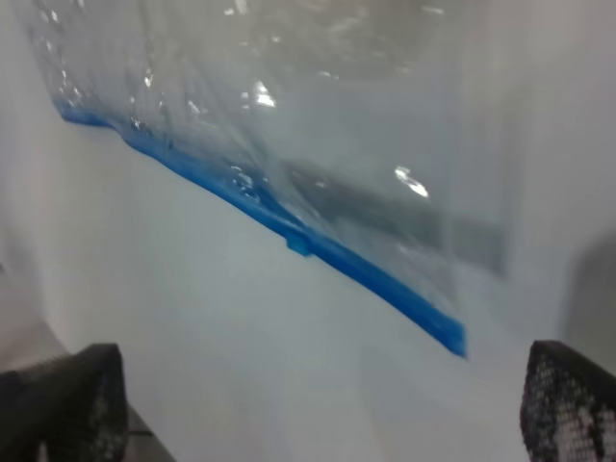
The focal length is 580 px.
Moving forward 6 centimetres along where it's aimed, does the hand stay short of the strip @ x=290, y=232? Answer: Yes
